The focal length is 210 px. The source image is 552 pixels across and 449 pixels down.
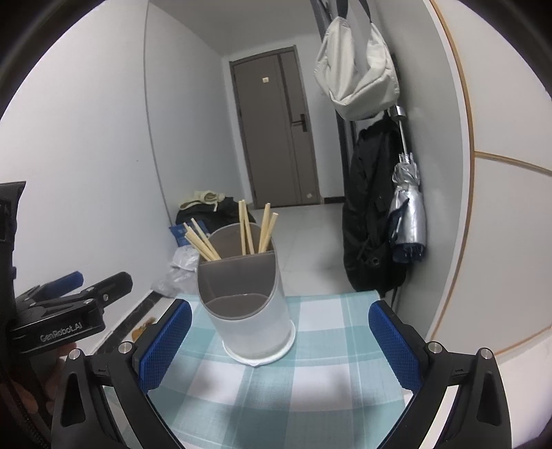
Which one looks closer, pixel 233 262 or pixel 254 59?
pixel 233 262

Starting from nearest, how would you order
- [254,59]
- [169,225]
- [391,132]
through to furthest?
1. [391,132]
2. [169,225]
3. [254,59]

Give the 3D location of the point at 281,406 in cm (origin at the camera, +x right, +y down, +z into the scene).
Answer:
(0.0, 20.3, 20.1)

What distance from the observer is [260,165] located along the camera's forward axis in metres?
2.52

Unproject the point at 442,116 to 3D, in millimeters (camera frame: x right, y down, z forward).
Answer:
(259, -197, 226)

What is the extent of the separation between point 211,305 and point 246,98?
8.671ft

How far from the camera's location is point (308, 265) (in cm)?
130.6

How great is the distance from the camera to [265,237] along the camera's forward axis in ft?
0.92

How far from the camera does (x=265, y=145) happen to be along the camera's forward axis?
2389 mm

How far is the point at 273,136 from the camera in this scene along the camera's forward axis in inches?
91.40

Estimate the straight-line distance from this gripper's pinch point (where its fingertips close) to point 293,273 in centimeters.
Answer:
114.4

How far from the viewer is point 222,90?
2002 mm

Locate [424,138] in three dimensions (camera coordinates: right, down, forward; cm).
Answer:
(28.1, -19.9, 31.6)

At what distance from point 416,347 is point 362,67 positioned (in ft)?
1.87

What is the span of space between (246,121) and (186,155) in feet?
3.76

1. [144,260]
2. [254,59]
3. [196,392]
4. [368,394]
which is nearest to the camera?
[368,394]

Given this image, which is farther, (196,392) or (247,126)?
(247,126)

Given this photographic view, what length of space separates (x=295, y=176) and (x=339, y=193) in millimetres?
559

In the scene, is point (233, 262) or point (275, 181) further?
point (275, 181)

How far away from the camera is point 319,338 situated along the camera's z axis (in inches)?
11.78

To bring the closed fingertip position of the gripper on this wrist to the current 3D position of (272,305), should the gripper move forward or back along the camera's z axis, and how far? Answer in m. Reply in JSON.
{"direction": "forward", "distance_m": 0.109}

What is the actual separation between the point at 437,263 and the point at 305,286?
830mm

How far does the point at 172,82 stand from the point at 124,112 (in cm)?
63.5

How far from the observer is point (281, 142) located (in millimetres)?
2332

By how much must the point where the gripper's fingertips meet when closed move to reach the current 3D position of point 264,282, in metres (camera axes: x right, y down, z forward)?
(-0.024, 0.020, 0.149)

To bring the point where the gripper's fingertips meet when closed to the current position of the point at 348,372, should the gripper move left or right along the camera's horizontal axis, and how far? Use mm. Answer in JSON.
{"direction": "right", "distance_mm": 88}

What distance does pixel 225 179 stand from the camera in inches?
85.77
